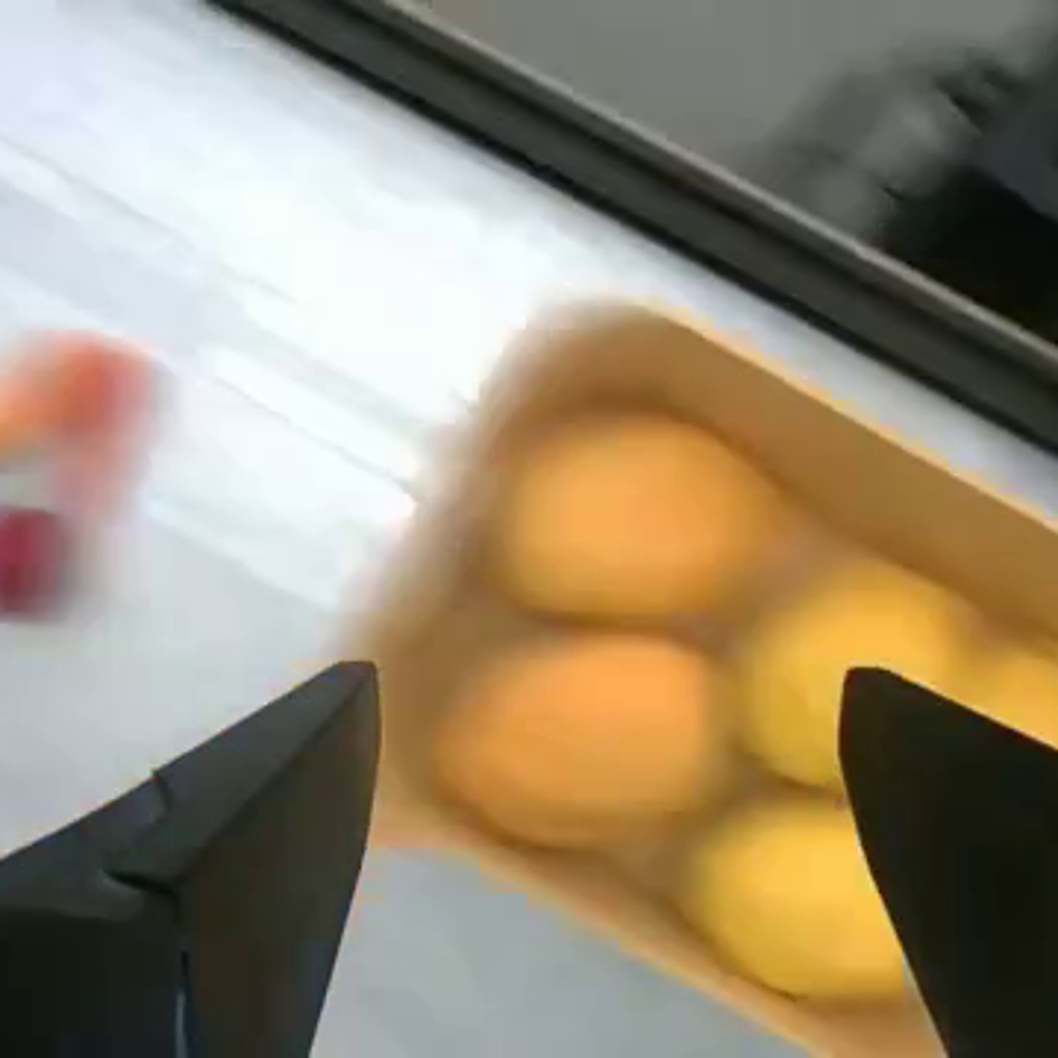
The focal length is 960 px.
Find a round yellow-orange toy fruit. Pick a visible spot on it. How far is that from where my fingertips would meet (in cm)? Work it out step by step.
Where the fingertips would meet: at (623, 699), depth ≈ 10.9 cm
Round yellow-orange toy fruit: at (580, 753), depth ≈ 24.3 cm
Forward = object depth − fingertip depth = 24.3 − 10.9 = 13.4 cm
Right of the fingertips ≈ 0.2 cm
Down from the fingertips ≈ 3.7 cm
Straight-line distance = √(forward² + right² + down²) = √(13.4² + 0.2² + 3.7²) = 13.9 cm
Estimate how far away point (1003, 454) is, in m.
0.292
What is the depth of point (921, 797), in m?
0.089
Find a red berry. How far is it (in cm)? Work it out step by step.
Position in the image: (7, 539)
Edge pixels: (10, 506), (10, 615)
Span in the image = 615 − 506 = 109 px
Actual span ≈ 3.2 cm
Distance = focal length × actual span ÷ span in the image = 960 × 3.2 ÷ 109 = 28.2 cm
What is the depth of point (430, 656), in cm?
27.1
